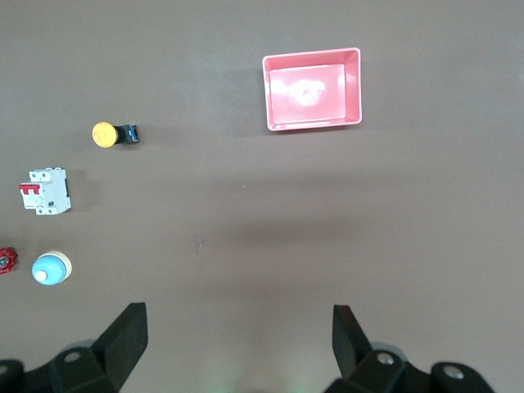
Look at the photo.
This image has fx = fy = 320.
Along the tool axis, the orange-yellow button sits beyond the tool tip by 13.4 in.
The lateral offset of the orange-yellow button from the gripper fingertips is 9.1 in left.
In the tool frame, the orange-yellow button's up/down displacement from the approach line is 4.8 in up.
